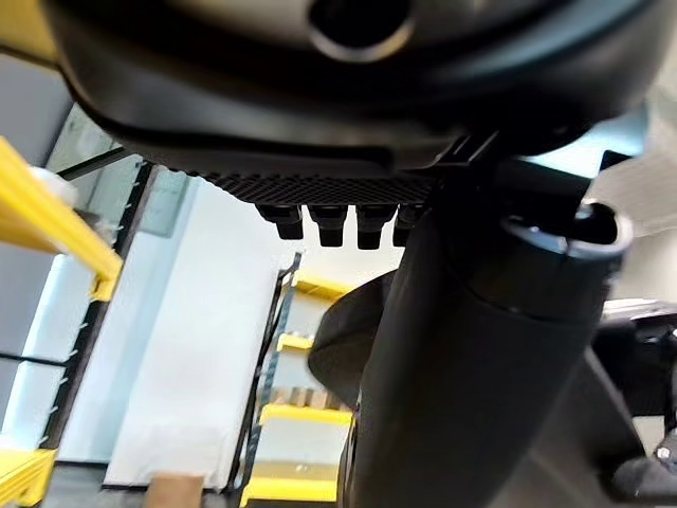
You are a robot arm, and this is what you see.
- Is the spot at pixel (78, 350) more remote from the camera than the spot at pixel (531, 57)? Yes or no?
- yes
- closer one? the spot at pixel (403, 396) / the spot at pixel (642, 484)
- the spot at pixel (403, 396)
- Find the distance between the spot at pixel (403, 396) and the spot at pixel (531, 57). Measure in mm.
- 69mm
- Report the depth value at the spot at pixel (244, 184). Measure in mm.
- 82mm
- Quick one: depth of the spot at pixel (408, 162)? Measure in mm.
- 61mm
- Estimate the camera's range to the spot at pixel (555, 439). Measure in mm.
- 118mm
